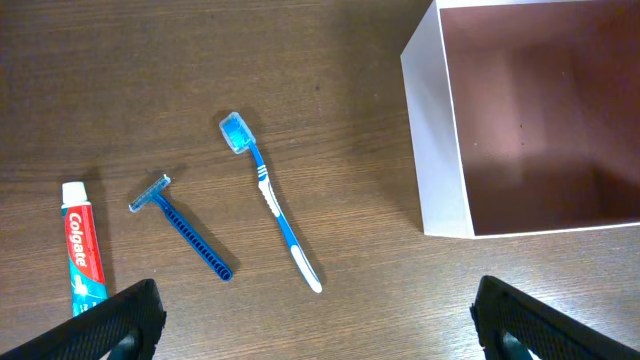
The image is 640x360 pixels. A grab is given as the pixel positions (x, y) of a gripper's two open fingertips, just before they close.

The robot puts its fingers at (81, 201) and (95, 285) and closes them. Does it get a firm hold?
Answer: No

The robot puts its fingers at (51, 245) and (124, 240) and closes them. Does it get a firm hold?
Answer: Yes

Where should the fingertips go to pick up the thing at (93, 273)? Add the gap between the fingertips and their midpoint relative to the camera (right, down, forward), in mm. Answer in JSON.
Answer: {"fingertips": [[63, 247], [111, 239]], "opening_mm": 43, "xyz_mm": [-217, 58, 298]}

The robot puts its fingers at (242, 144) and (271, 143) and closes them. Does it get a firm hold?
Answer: No

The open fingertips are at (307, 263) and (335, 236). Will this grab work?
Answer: No

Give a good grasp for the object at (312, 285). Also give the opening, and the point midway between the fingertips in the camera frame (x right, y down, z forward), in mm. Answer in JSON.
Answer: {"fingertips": [[249, 190], [279, 167]], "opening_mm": 37, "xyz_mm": [-56, -1, 317]}

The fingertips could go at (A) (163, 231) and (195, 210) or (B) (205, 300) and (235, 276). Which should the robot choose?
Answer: A

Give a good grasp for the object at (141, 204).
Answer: [[168, 235], [195, 215]]

